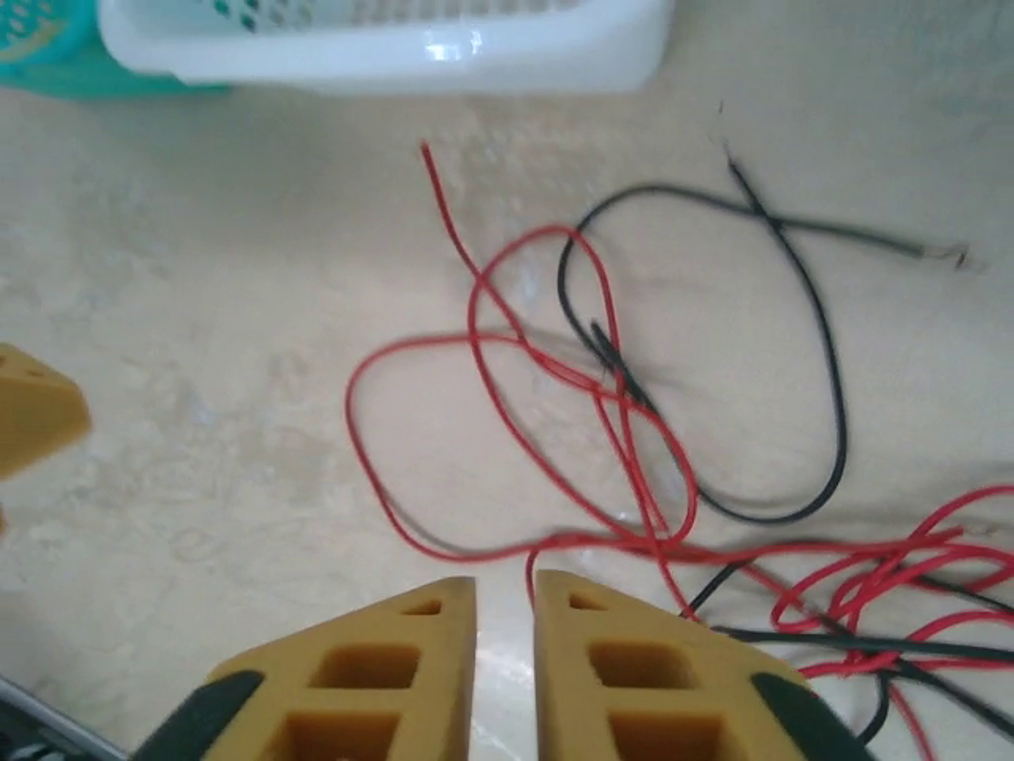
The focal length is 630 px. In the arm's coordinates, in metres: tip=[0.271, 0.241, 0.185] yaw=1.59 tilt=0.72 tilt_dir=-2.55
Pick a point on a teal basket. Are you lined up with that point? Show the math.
Teal basket: at (54, 56)
Going straight down, the gripper lands at: (690, 513)
Error right in the image: about -0.265 m
Error up in the image: about 0.206 m
Image right, in the arm's axes = (cos(yaw), sin(yaw)) = (cos(1.59), sin(1.59)) = (-0.019, 1.000)
Image up, in the arm's axes = (-sin(yaw), cos(yaw)) = (-1.000, -0.019)
Move = error right * image right + error up * image up = -0.265 * (-0.019, 1.000) + 0.206 * (-1.000, -0.019) = (-0.201, -0.269) m
Goal = tip + move = (0.271, 0.241) + (-0.201, -0.269) = (0.070, -0.028) m
Distance to move = sqrt((-0.201)^2 + (-0.269)^2) = 0.336 m
Lined up (within 0.02 m)? 0.336 >= 0.02, so no
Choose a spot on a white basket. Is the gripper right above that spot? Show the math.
White basket: at (333, 46)
Going straight down, the gripper lands at: (690, 513)
Error right in the image: about -0.099 m
Error up in the image: about 0.162 m
Image right, in the arm's axes = (cos(yaw), sin(yaw)) = (cos(1.59), sin(1.59)) = (-0.019, 1.000)
Image up, in the arm's axes = (-sin(yaw), cos(yaw)) = (-1.000, -0.019)
Move = error right * image right + error up * image up = -0.099 * (-0.019, 1.000) + 0.162 * (-1.000, -0.019) = (-0.160, -0.102) m
Goal = tip + move = (0.271, 0.241) + (-0.160, -0.102) = (0.111, 0.139) m
Distance to move = sqrt((-0.160)^2 + (-0.102)^2) = 0.190 m
Lined up (within 0.02 m)? 0.190 >= 0.02, so no
